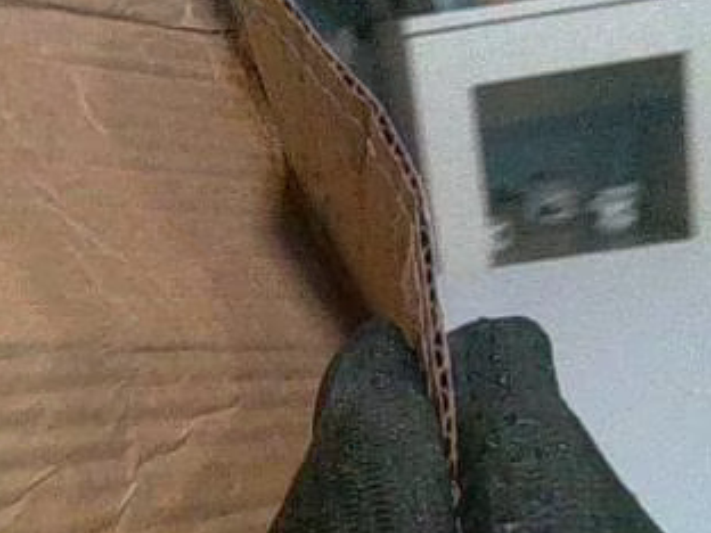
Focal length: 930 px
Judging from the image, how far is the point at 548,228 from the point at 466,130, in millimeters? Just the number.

158

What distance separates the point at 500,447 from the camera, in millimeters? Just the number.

68

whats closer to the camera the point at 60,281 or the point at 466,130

point at 60,281

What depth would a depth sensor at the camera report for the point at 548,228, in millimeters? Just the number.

1065

